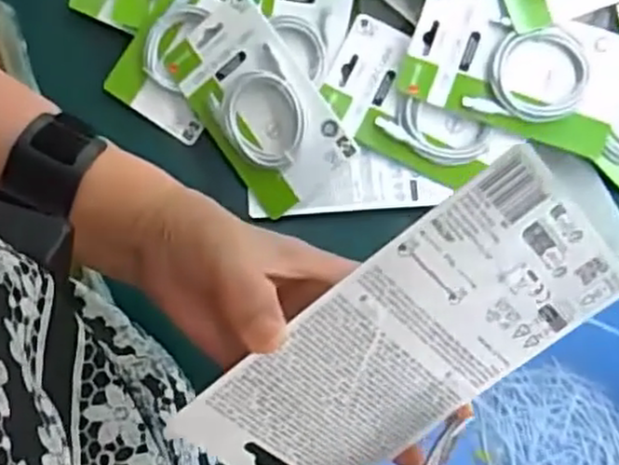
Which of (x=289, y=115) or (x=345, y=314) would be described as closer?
(x=345, y=314)

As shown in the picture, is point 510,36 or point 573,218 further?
point 510,36

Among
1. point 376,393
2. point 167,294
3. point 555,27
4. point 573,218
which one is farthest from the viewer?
point 555,27

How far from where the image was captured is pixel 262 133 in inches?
24.48

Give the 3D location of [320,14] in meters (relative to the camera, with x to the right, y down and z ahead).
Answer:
(0.010, -0.195, 0.638)

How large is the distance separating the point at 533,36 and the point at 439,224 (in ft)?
1.298

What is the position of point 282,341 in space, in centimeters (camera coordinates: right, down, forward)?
(-1.0, 4.2, 27.7)

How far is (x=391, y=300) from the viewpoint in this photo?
0.285 meters

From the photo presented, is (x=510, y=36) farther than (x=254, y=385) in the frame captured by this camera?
Yes

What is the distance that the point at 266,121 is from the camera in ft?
2.031

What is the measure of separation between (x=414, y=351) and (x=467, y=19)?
395 mm

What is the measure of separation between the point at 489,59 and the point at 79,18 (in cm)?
39.6

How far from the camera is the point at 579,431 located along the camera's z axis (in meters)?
0.596

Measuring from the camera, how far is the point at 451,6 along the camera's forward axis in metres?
0.611

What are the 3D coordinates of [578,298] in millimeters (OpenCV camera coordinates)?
(113, 28, 307)

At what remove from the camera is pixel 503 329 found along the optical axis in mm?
308

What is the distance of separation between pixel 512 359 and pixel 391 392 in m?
0.056

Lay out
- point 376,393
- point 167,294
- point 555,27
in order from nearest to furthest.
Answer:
point 376,393
point 167,294
point 555,27

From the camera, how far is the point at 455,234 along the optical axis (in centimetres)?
27.3

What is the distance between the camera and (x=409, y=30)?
634 mm

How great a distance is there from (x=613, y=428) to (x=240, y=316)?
437mm

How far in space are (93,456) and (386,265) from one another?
0.466ft

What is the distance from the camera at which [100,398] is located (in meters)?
0.294
